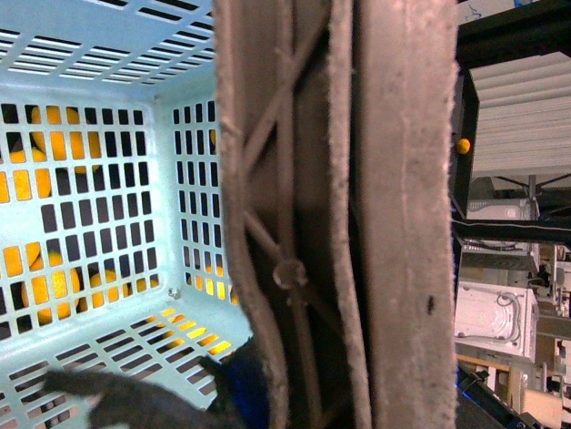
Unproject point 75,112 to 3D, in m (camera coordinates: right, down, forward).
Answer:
(-0.166, -0.081, 0.286)

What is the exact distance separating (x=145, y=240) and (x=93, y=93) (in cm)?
13.8

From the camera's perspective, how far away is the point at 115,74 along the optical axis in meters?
0.275

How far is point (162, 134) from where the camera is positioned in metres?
0.336

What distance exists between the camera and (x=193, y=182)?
336 mm

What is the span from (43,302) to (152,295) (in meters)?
0.095

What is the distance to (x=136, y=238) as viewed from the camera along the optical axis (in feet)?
1.129

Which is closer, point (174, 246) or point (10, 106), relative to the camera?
point (10, 106)

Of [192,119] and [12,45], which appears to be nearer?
[12,45]

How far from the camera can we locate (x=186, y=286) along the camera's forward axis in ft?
1.201

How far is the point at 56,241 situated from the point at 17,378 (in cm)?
10.2

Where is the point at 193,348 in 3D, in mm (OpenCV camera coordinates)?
(-76, 110, 295)

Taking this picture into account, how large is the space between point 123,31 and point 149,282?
24.1cm

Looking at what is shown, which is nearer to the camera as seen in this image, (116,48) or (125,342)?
(116,48)

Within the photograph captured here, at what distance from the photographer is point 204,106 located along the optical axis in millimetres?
307

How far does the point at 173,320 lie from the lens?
0.334 meters

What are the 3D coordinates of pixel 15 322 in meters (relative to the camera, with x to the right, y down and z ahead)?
(-0.210, 0.084, 0.276)

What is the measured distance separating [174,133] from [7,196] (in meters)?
0.139

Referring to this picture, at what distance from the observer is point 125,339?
0.304 meters

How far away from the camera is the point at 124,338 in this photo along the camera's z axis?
30.5 cm

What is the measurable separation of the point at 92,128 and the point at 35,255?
0.360ft
